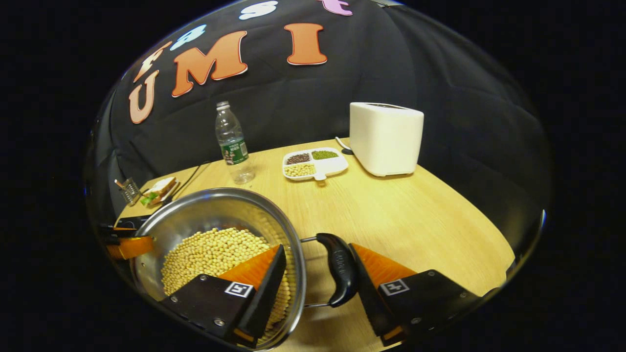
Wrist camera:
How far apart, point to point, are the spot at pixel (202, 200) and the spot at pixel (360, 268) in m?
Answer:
about 0.239 metres
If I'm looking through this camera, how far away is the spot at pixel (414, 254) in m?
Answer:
about 0.152 metres
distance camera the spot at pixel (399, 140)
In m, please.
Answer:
about 0.264 metres
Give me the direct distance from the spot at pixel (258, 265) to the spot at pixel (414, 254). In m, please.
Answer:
about 0.187 metres
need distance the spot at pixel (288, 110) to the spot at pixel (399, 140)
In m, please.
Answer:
about 0.453 metres
